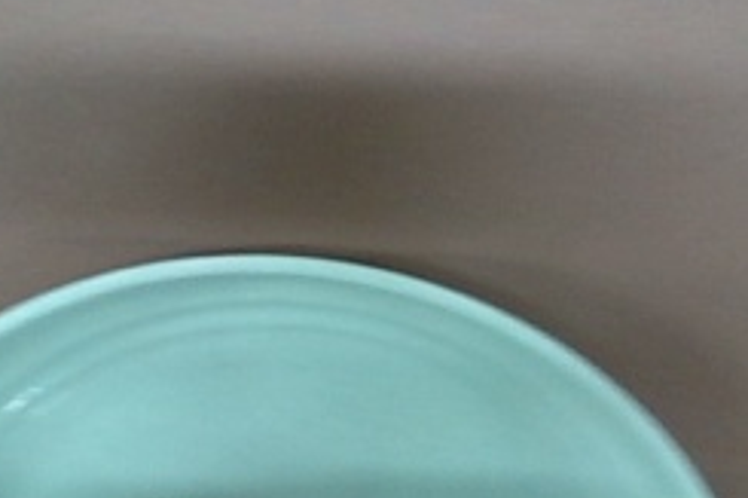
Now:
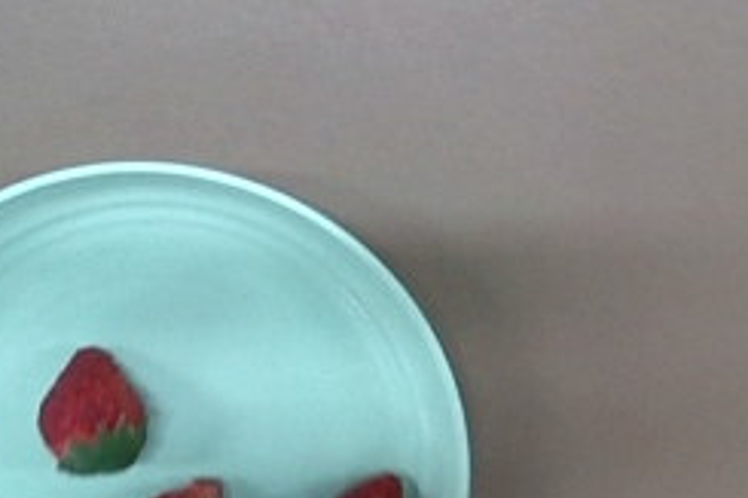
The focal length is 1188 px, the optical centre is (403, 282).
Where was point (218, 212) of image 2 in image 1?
[397, 321]
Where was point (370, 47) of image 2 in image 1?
[656, 70]
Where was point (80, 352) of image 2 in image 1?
out of view
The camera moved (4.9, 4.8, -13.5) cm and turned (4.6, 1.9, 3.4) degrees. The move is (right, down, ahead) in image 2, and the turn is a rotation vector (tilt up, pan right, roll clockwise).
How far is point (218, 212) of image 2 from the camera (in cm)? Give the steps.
In image 1: (397, 321)
Lens distortion: small
Without the rotation = (397, 321) rotated by (-4.6, -1.9, -3.4) degrees = (363, 418)
Disparity in y = 418 − 212 = 206 px
Pixels from centre = 418 − 282 = 136 px
Depth = (focal length × move down − pixels from centre × move ahead) ÷ disparity = (1188 × 4.8 − 136 × (-13.5)) ÷ 206 = (5702.4 − (-1836)) ÷ 206 = 7538.4 ÷ 206 = 36.6 cm
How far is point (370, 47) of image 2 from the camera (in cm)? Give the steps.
In image 1: (656, 70)
Lens distortion: small
Without the rotation = (656, 70) rotated by (-4.6, -1.9, -3.4) degrees = (603, 155)
Disparity in x = 603 − 370 = 233 px
Pixels from centre = 603 − 403 = 200 px
Depth = (focal length × move right − pixels from centre × move ahead) ÷ disparity = (1188 × 4.9 − 200 × (-13.5)) ÷ 233 = (5821.2 − (-2700)) ÷ 233 = 8521.2 ÷ 233 = 36.6 cm
